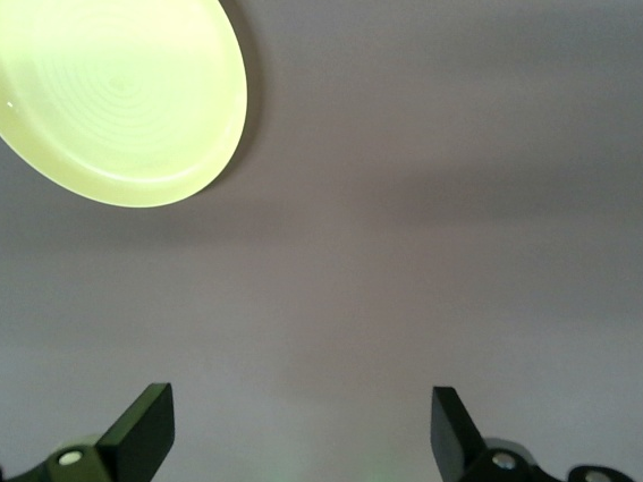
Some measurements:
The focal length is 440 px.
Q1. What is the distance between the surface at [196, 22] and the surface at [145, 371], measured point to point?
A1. Somewhere around 340 millimeters.

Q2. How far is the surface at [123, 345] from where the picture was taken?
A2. 433 millimeters.

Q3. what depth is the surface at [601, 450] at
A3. Maybe 471 millimeters.

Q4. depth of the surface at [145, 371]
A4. That's 452 millimeters.

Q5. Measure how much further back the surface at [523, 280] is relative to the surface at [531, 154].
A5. Close to 58 millimeters.

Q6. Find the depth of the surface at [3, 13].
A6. Roughly 275 millimeters.

